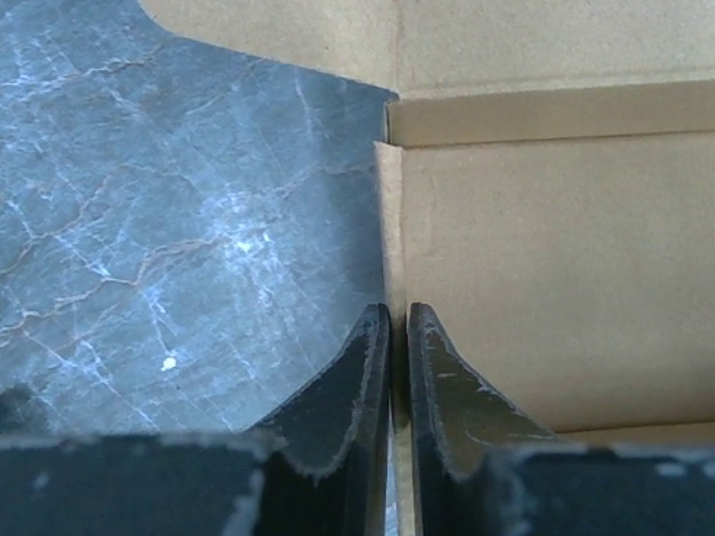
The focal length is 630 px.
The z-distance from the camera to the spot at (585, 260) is 0.181 m.
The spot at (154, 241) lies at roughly 0.186 m from the camera.
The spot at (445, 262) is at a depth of 0.182 m.
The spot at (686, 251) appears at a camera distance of 0.179 m.
